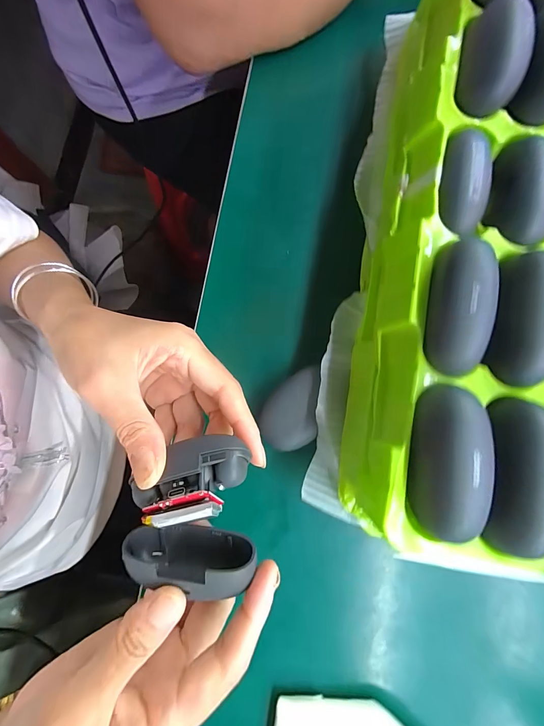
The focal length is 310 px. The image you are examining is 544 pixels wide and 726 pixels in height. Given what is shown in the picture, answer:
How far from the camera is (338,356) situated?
21.4cm

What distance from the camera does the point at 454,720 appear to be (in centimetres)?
21.5

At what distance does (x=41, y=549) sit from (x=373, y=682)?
31.7 centimetres

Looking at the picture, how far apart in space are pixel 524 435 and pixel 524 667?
0.658 feet

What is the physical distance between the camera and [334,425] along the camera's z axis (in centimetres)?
20.8

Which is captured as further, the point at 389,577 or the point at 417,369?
the point at 389,577

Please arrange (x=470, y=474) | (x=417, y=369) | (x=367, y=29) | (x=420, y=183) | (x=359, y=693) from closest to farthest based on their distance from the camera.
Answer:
1. (x=470, y=474)
2. (x=417, y=369)
3. (x=420, y=183)
4. (x=359, y=693)
5. (x=367, y=29)

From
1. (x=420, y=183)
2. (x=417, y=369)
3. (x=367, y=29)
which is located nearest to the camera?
(x=417, y=369)

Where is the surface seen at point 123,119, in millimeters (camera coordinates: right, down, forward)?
(-217, -357, 443)

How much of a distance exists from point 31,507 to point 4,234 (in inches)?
9.49

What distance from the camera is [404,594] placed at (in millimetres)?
224

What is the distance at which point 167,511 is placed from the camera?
0.502 ft

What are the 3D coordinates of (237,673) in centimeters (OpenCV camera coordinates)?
(-1.6, 14.2, 15.0)

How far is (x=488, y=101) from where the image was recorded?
0.171m

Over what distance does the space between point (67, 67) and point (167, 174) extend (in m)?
0.176

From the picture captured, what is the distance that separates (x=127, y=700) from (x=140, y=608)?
37 mm

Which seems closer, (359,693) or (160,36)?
(359,693)

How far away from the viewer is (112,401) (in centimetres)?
16.1

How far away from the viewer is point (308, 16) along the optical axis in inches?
10.13

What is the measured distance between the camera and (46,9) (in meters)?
0.372

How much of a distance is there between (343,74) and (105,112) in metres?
0.355

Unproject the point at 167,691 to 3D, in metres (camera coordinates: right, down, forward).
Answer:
(-0.049, 0.153, 0.152)
